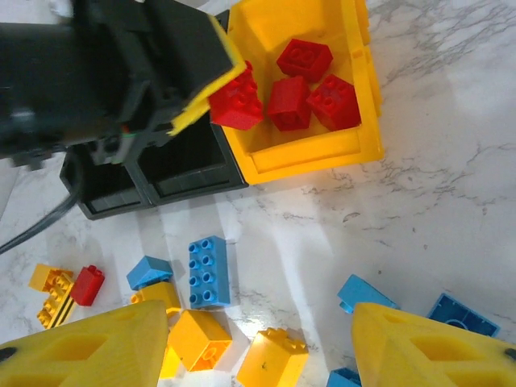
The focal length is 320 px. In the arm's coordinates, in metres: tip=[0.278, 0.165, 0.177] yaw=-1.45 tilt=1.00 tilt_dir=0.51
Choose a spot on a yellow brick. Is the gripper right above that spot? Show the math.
Yellow brick: at (275, 360)
Spot straight below the gripper: (381, 338)
Error right in the image ~ -0.066 m
Error up in the image ~ -0.014 m
Image right, in the arm's axes = (cos(yaw), sin(yaw)) = (cos(-1.45), sin(-1.45)) = (0.121, -0.993)
Image up, in the arm's axes = (-sin(yaw), cos(yaw)) = (0.993, 0.121)
Move = error right * image right + error up * image up = -0.066 * (0.121, -0.993) + (-0.014) * (0.993, 0.121) = (-0.022, 0.064) m
New position = tip + move = (0.278, 0.165) + (-0.022, 0.064) = (0.256, 0.229) m
Distance to move = sqrt((-0.022)**2 + 0.064**2) = 0.068 m
Lined up (within 0.02 m)? 0.068 >= 0.02, so no
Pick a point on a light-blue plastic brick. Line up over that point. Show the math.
Light-blue plastic brick: at (355, 292)
Spot straight below the gripper: (381, 338)
Error right in the image ~ -0.005 m
Error up in the image ~ 0.028 m
Image right, in the arm's axes = (cos(yaw), sin(yaw)) = (cos(-1.45), sin(-1.45)) = (0.121, -0.993)
Image up, in the arm's axes = (-sin(yaw), cos(yaw)) = (0.993, 0.121)
Move = error right * image right + error up * image up = -0.005 * (0.121, -0.993) + 0.028 * (0.993, 0.121) = (0.027, 0.008) m
New position = tip + move = (0.278, 0.165) + (0.027, 0.008) = (0.305, 0.173) m
Distance to move = sqrt(0.027**2 + 0.008**2) = 0.028 m
Lined up already (within 0.02 m)? 0.028 >= 0.02, so no
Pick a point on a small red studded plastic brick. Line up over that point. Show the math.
Small red studded plastic brick: at (307, 60)
Spot straight below the gripper: (381, 338)
Error right in the image ~ -0.024 m
Error up in the image ~ 0.261 m
Image right, in the arm's axes = (cos(yaw), sin(yaw)) = (cos(-1.45), sin(-1.45)) = (0.121, -0.993)
Image up, in the arm's axes = (-sin(yaw), cos(yaw)) = (0.993, 0.121)
Move = error right * image right + error up * image up = -0.024 * (0.121, -0.993) + 0.261 * (0.993, 0.121) = (0.256, 0.055) m
New position = tip + move = (0.278, 0.165) + (0.256, 0.055) = (0.534, 0.220) m
Distance to move = sqrt(0.256**2 + 0.055**2) = 0.262 m
Lined up already (within 0.02 m)? 0.262 >= 0.02, so no
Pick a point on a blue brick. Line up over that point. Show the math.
Blue brick: at (208, 260)
Spot straight below the gripper: (381, 338)
Error right in the image ~ -0.141 m
Error up in the image ~ 0.069 m
Image right, in the arm's axes = (cos(yaw), sin(yaw)) = (cos(-1.45), sin(-1.45)) = (0.121, -0.993)
Image up, in the arm's axes = (-sin(yaw), cos(yaw)) = (0.993, 0.121)
Move = error right * image right + error up * image up = -0.141 * (0.121, -0.993) + 0.069 * (0.993, 0.121) = (0.051, 0.148) m
New position = tip + move = (0.278, 0.165) + (0.051, 0.148) = (0.329, 0.313) m
Distance to move = sqrt(0.051**2 + 0.148**2) = 0.157 m
Lined up already (within 0.02 m)? 0.157 >= 0.02, so no
